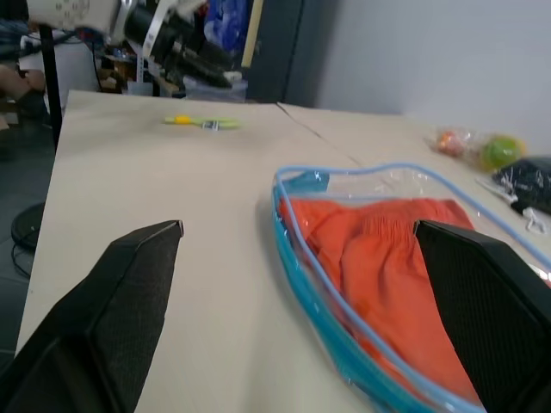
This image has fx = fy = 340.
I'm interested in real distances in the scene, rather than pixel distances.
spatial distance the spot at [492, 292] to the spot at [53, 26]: 44.4 cm.
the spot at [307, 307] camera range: 22.2 cm.
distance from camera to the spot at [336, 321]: 19.8 cm.
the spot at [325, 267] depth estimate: 24.4 cm.
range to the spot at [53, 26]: 35.0 cm.
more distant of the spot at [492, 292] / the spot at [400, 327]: The spot at [400, 327].
